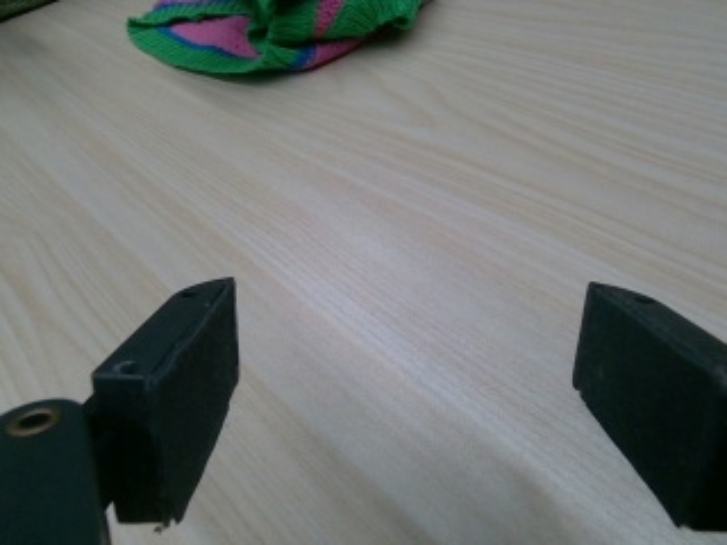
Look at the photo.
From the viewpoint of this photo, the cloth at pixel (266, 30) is 28 centimeters away.
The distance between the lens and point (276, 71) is 27 centimeters.
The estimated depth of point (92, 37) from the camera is 33 centimeters.
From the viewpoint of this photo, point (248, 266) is 18 centimeters away.
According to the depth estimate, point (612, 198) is 18 centimeters from the camera.
